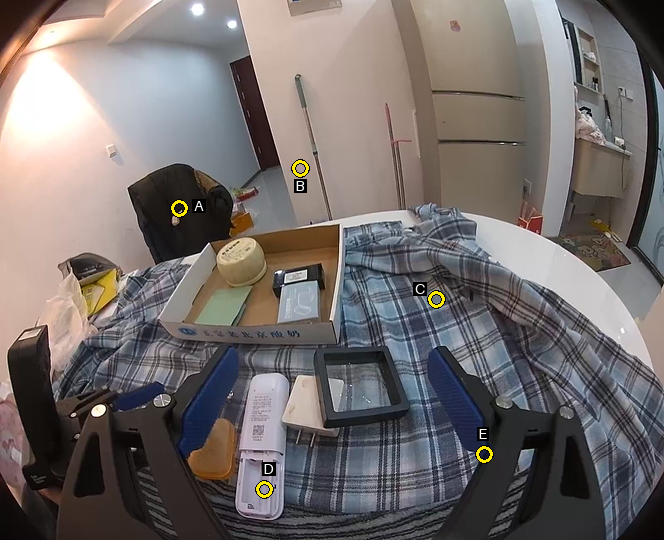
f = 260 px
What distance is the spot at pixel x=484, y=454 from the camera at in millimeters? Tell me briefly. That's 50 millimeters.
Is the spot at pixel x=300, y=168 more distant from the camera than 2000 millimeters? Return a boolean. False
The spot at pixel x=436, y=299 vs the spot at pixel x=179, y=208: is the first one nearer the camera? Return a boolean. True
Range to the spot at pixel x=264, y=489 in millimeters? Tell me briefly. I'd say 141 millimeters.
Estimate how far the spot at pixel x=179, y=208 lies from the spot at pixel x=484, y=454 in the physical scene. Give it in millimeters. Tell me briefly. I'd say 1623 millimeters.
